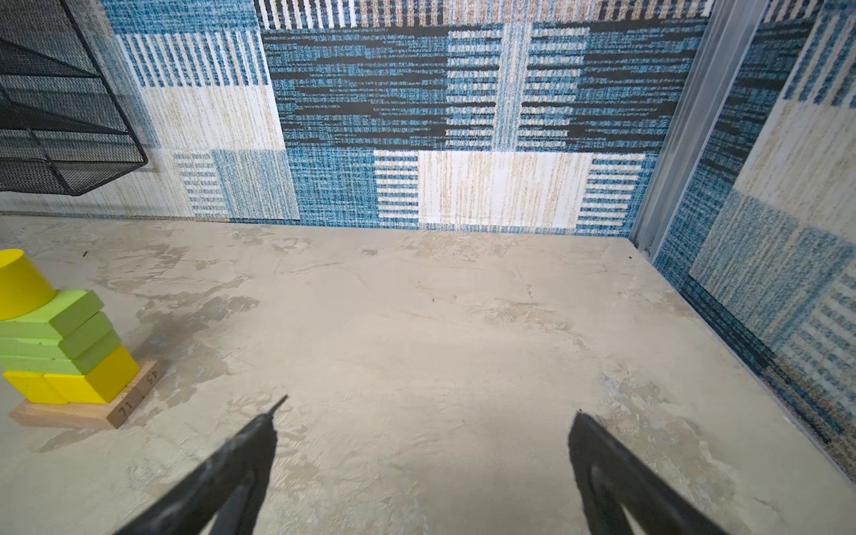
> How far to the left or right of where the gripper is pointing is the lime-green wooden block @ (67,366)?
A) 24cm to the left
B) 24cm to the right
A) 24cm to the left
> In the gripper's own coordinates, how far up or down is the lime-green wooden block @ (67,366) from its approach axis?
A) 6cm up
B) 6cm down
B) 6cm down
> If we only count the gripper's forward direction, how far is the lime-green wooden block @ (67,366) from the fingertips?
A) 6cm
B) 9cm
B) 9cm
